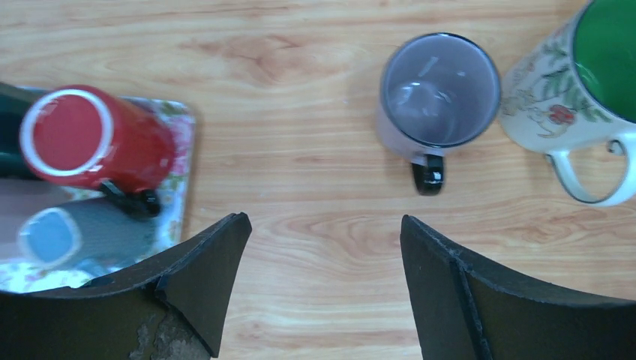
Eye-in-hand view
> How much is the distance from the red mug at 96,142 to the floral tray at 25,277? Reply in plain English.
Just about 20.0 cm.
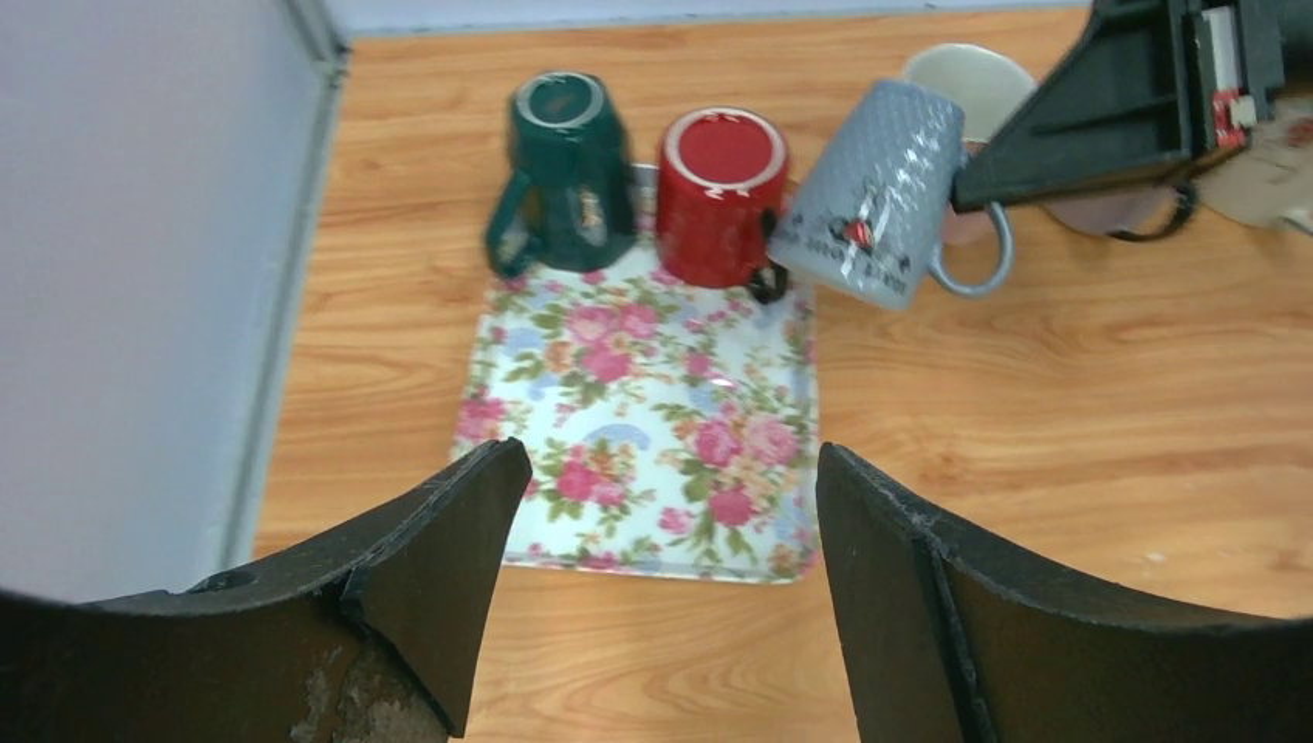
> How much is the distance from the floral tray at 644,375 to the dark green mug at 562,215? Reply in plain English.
Just about 11.3 cm.
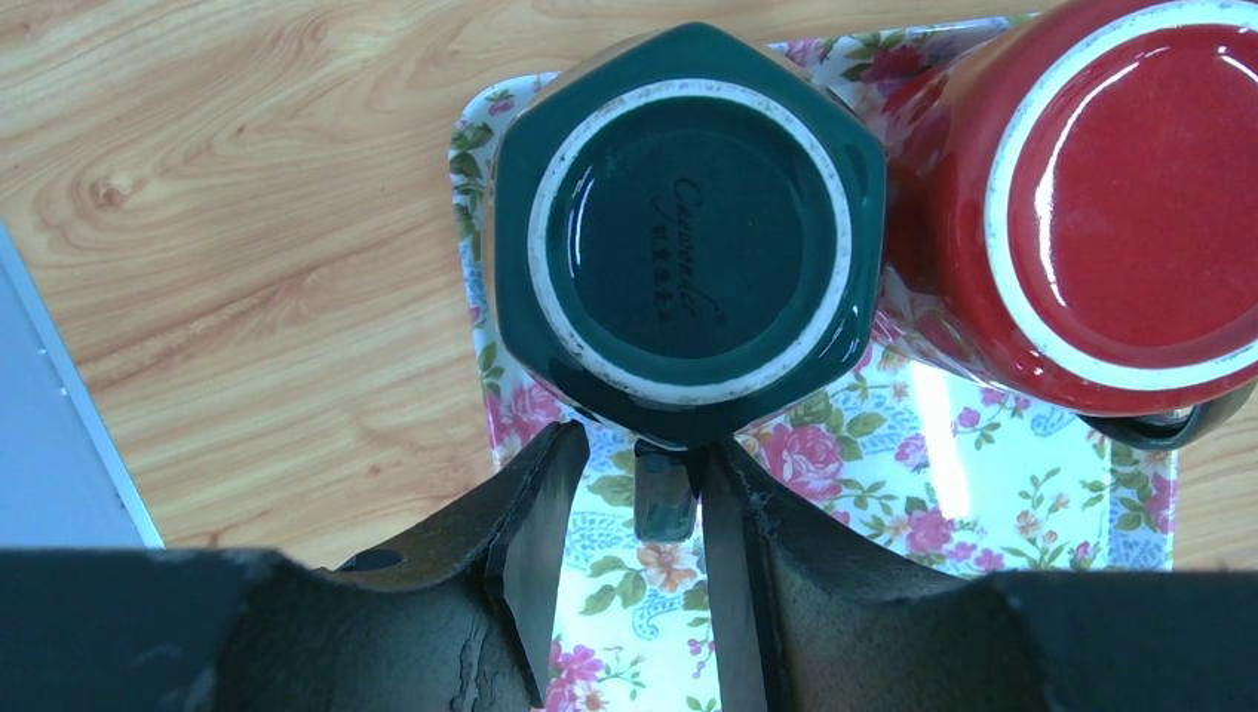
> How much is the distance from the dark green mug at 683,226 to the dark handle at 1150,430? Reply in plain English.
Just about 15.3 cm.
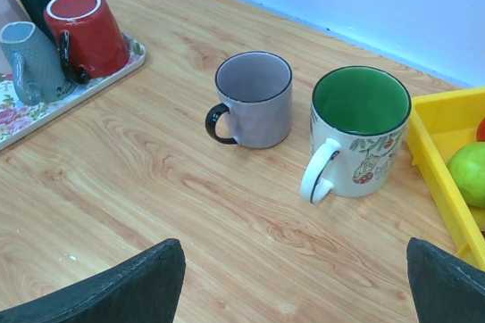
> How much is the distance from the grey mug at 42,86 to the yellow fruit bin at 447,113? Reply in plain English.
Just about 53.6 cm.
